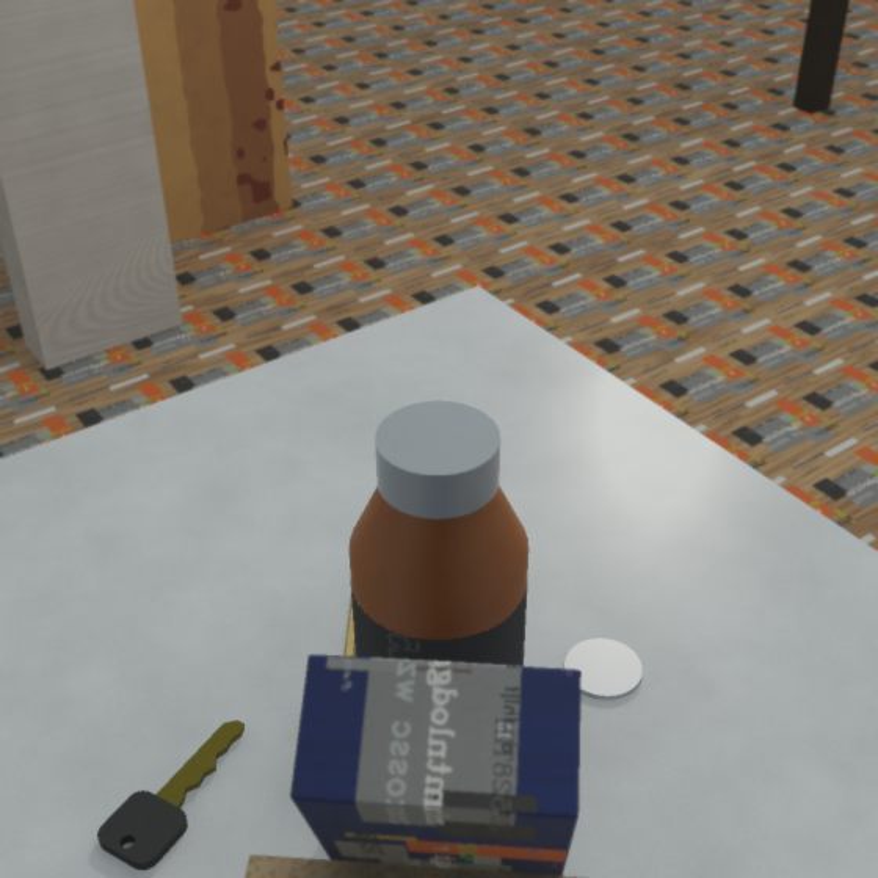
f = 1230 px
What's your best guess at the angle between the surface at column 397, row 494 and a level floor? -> 89 deg
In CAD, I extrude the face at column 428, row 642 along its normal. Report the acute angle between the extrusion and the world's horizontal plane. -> 1 deg
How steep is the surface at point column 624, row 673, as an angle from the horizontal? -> 0 deg
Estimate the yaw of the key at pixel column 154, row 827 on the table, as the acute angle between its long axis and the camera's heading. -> 31 deg
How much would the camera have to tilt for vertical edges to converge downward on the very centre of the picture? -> 54 deg
